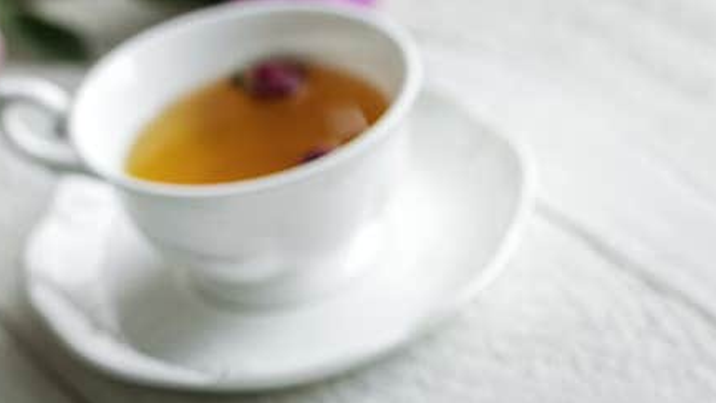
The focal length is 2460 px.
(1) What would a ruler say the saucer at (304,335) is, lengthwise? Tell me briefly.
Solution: Roughly 14.3 cm.
